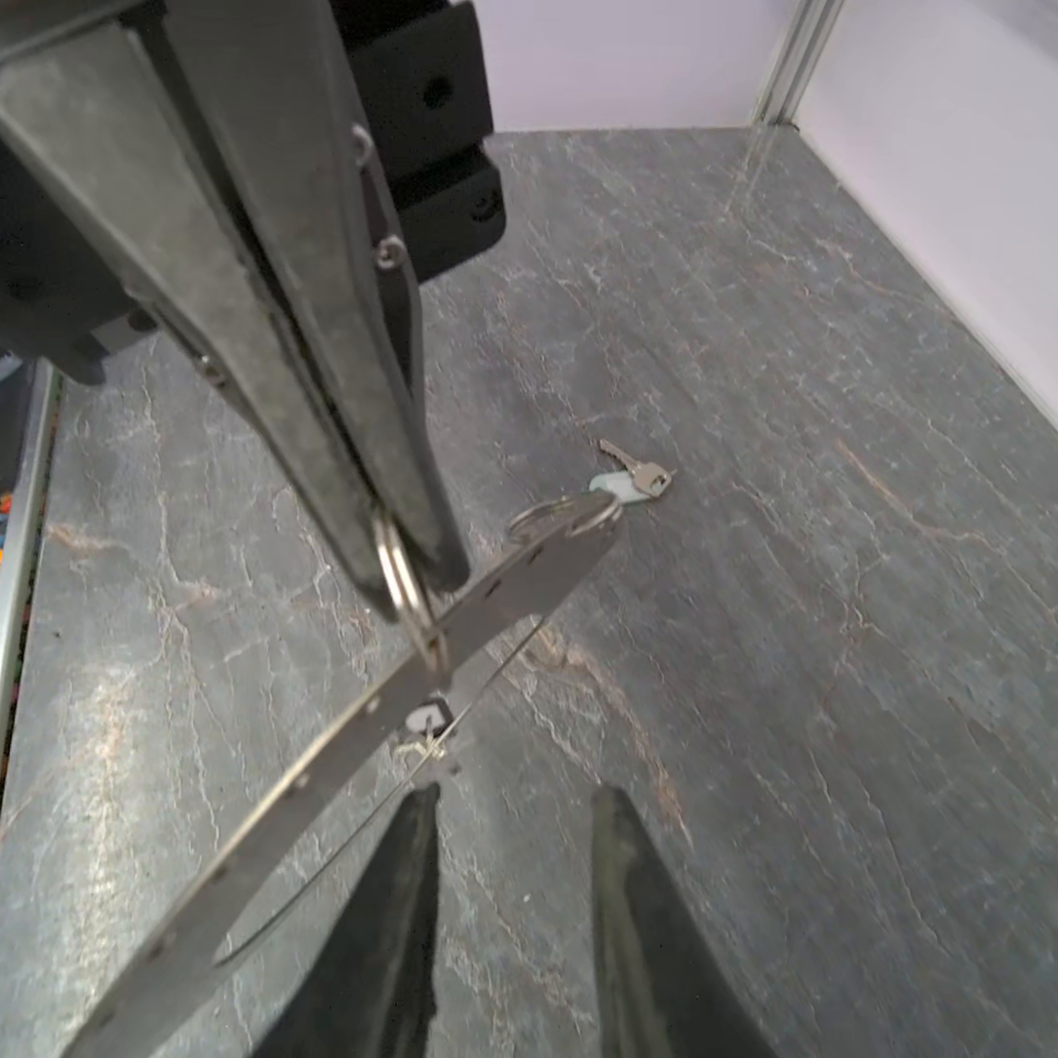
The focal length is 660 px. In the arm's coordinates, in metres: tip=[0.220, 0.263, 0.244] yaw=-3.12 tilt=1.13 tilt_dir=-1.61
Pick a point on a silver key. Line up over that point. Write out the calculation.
Silver key: pixel (649, 478)
Where the gripper would land: (435, 937)
Error right in the image: about 0.125 m
Error up in the image: about 0.233 m
Image right, in the arm's axes = (cos(yaw), sin(yaw)) = (cos(-3.12), sin(-3.12)) = (-1.000, -0.022)
Image up, in the arm's axes = (-sin(yaw), cos(yaw)) = (0.022, -1.000)
Move = error right * image right + error up * image up = 0.125 * (-1.000, -0.022) + 0.233 * (0.022, -1.000) = (-0.120, -0.236) m
Target = tip + move = (0.220, 0.263) + (-0.120, -0.236) = (0.100, 0.027) m
Distance to move = sqrt((-0.120)^2 + (-0.236)^2) = 0.265 m
Lined up to begin with (within 0.02 m)? 0.265 >= 0.02, so no
